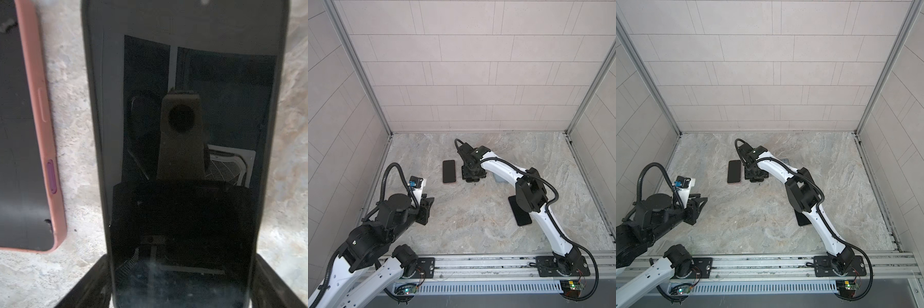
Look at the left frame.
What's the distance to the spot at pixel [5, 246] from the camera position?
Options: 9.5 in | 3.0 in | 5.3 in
5.3 in
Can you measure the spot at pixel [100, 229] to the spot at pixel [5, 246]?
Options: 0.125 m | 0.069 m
0.069 m
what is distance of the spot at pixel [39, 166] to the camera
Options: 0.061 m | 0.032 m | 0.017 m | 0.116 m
0.116 m
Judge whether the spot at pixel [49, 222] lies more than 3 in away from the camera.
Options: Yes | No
Yes
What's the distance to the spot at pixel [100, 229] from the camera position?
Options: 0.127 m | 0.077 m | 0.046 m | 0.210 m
0.127 m
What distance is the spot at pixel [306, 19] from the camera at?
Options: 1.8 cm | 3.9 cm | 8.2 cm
8.2 cm
